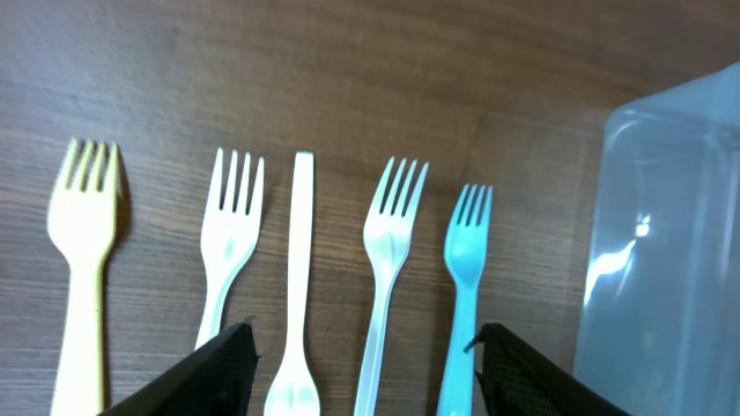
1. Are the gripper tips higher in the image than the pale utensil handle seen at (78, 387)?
yes
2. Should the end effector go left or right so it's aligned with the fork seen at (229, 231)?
left
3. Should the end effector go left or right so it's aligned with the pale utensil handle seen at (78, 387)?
left
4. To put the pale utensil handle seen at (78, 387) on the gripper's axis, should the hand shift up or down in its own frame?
down
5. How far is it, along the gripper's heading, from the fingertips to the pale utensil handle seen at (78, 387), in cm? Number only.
4.6
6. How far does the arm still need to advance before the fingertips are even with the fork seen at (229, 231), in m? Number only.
0.090
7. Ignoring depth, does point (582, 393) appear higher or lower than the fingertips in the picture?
lower
